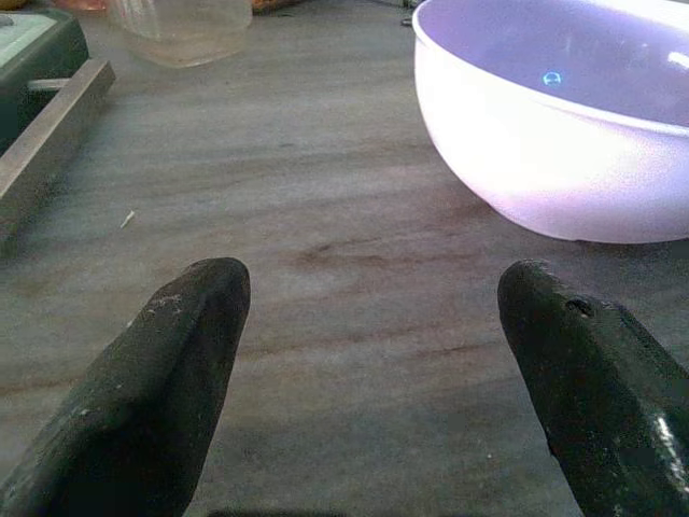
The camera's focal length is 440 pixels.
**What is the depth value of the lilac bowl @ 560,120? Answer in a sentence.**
It's roughly 10.6cm from the lens.

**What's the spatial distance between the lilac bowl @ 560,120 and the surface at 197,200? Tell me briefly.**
Roughly 12.5cm in a straight line.

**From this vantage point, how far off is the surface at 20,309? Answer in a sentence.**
It's about 12.6cm away.

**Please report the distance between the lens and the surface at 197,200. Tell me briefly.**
Close to 16.7cm.

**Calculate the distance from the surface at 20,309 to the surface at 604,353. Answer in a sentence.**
The distance is about 14.6cm.

